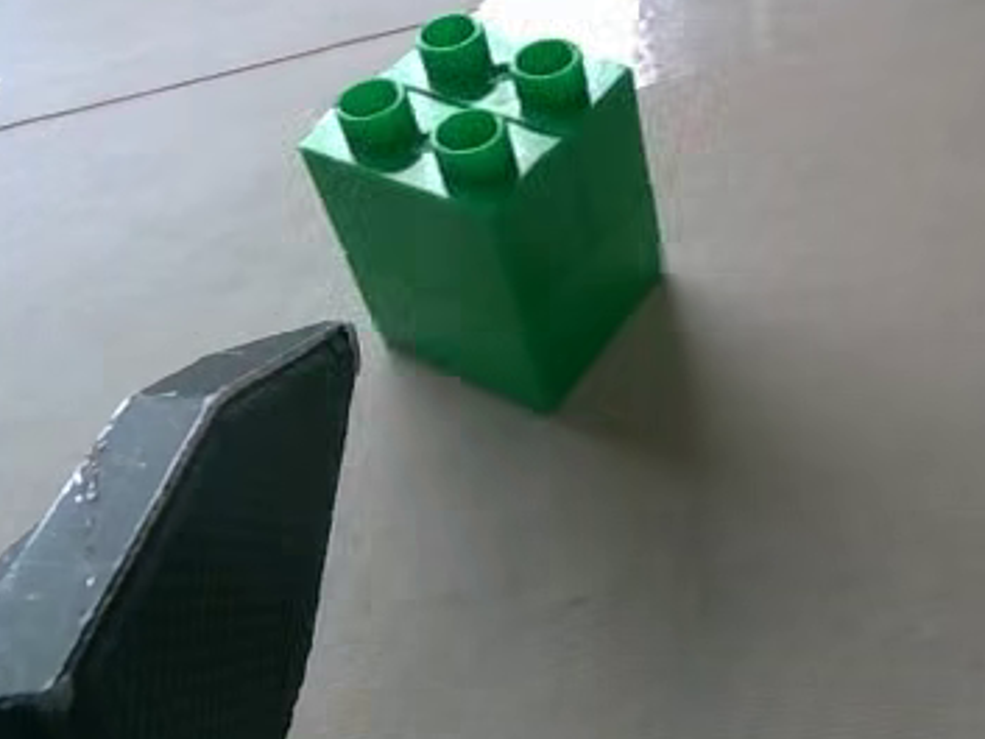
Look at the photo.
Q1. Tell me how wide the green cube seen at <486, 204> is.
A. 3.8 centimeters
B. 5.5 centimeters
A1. B.

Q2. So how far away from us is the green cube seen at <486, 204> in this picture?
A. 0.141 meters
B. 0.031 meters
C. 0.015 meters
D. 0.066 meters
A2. A.

